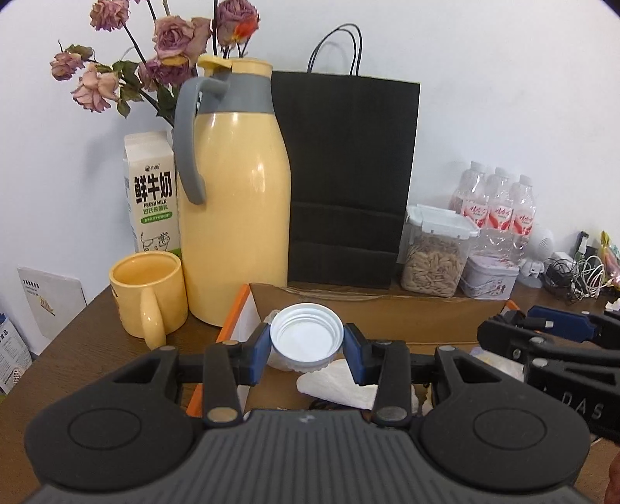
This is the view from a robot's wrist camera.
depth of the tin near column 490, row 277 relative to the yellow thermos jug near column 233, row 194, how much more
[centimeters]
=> Around 14.7 centimetres.
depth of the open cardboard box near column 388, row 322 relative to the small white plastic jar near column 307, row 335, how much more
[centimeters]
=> Around 18.7 centimetres.
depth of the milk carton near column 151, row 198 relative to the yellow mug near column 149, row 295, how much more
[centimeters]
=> Around 10.1 centimetres.
